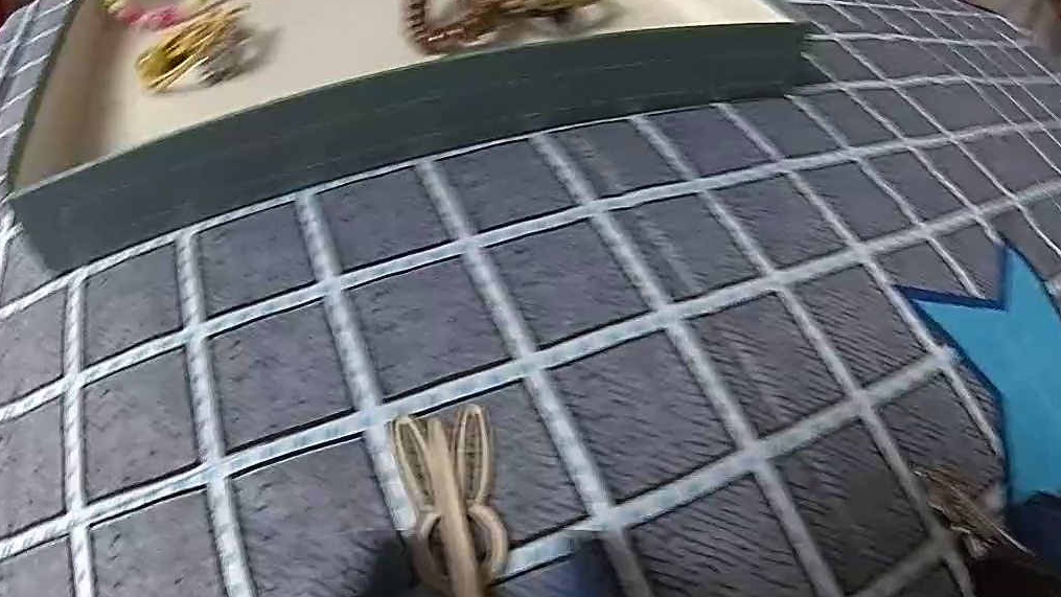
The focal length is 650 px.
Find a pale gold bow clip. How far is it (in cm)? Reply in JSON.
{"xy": [448, 474], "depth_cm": 13.8}
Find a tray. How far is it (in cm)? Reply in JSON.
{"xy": [111, 167], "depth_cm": 15.3}
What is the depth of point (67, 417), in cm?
14.8
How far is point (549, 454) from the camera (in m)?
0.14
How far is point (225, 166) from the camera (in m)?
0.17
